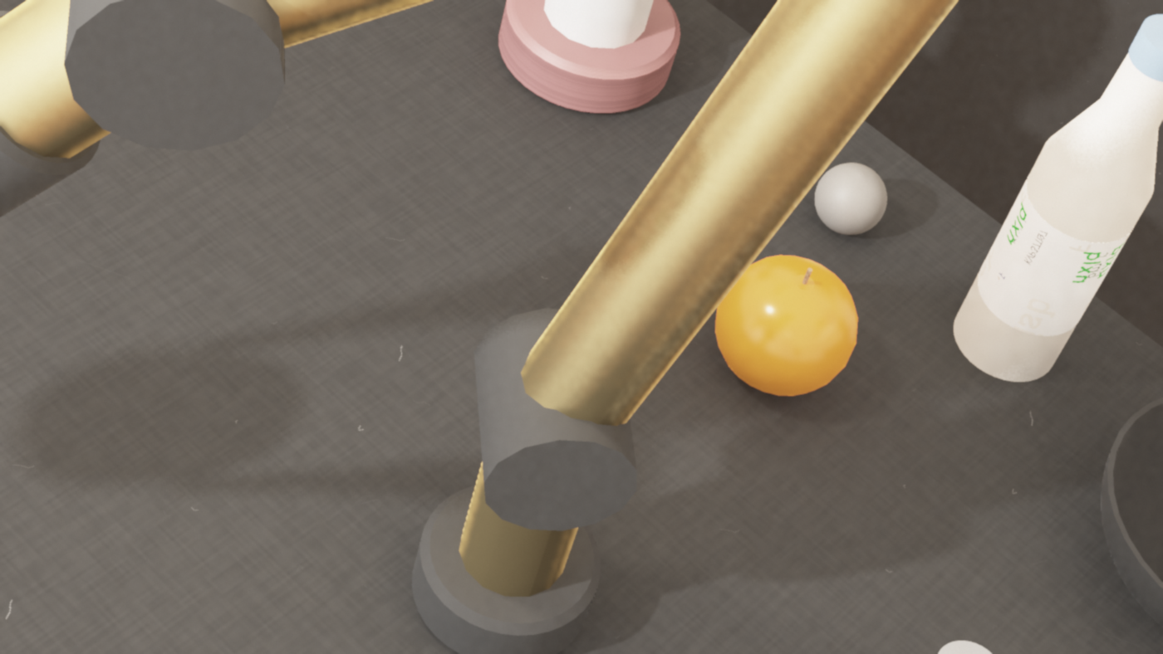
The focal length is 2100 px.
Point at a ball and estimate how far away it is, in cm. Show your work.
Pixel: (851, 198)
Endpoints: (815, 198), (886, 198)
Size in pixels = 886 - 815 = 71 px
Actual size ≈ 4.0 cm
Depth = focal length · actual size / size in pixels = 2100 · 4.0 / 71 = 118.3 cm
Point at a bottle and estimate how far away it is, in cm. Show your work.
Pixel: (1067, 223)
Endpoints: (1031, 169), (1133, 227)
Size in pixels = √((1133 - 1031)² + (227 - 169)²) = 117 px
Actual size ≈ 5.9 cm
Depth = focal length · actual size / size in pixels = 2100 · 5.9 / 117 = 105.9 cm
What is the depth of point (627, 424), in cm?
88.8
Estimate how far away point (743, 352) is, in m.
1.08
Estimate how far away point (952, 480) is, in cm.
110.7
